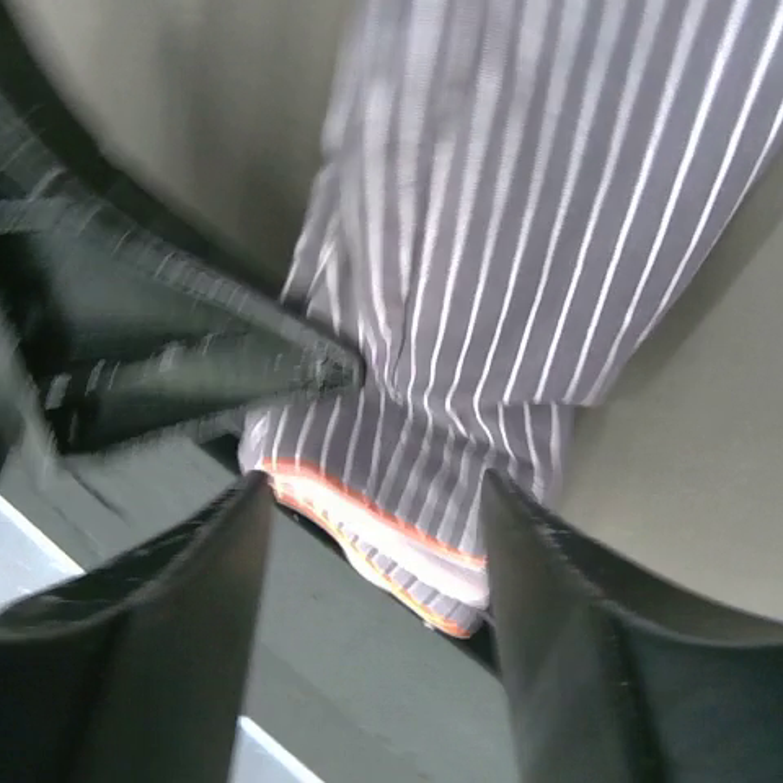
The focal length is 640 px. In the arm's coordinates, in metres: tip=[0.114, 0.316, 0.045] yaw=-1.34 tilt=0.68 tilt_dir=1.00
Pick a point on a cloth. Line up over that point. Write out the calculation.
Cloth: at (542, 162)
Going straight down, the gripper lands at: (409, 453)
Gap right in the picture ~ 0.030 m
Gap up in the picture ~ 0.071 m
Picture right, in the arm's axes = (cos(yaw), sin(yaw)) = (cos(-1.34), sin(-1.34)) = (0.229, -0.973)
Picture up, in the arm's axes = (-sin(yaw), cos(yaw)) = (0.973, 0.229)
Move = gap right * picture right + gap up * picture up = 0.030 * (0.229, -0.973) + 0.071 * (0.973, 0.229) = (0.076, -0.013) m
Target = tip + move = (0.114, 0.316) + (0.076, -0.013) = (0.190, 0.303) m
Distance to move = sqrt(0.076**2 + (-0.013)**2) = 0.077 m
Lined up before moving (within 0.02 m)? 0.077 >= 0.02, so no
